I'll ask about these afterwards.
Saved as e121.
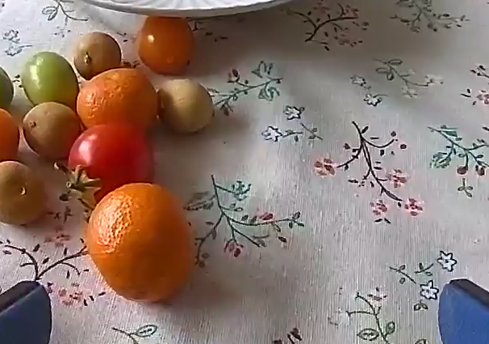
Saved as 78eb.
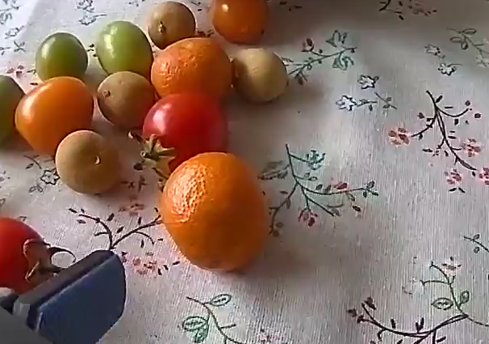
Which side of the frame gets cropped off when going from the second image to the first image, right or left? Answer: left
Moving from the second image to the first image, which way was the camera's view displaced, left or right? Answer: right
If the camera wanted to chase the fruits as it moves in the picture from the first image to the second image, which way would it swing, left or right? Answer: right
